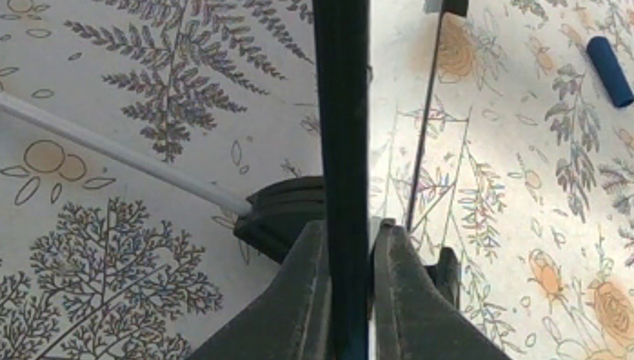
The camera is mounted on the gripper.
Which sits closer to the camera, point (244, 40) or point (202, 330), in this frame? Answer in a sentence. Point (202, 330) is in front.
Which sits closer to the camera, point (202, 277) or point (487, 131), in this frame? Answer in a sentence. Point (202, 277) is in front.
Which sits closer to the camera, point (482, 293) or point (515, 153), in this frame? Answer in a sentence. Point (482, 293) is in front.
distance camera point (433, 153)
Answer in a sentence. Its depth is about 30.8 centimeters.
How far apart, point to point, are point (487, 131) and point (482, 293)? Tell me briefly. ~8.4 centimeters
